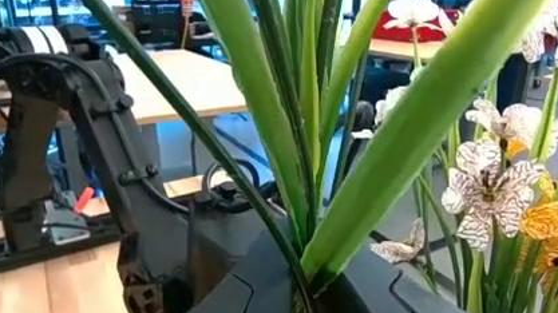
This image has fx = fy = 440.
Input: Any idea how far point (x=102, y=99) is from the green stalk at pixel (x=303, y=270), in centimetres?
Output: Best guess: 32.6 centimeters.
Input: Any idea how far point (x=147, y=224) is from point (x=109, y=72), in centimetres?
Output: Best guess: 13.9 centimeters.
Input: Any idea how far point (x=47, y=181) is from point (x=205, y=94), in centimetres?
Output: Best guess: 118.0 centimeters.
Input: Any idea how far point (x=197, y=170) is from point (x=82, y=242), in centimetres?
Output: Best guess: 117.7 centimeters.
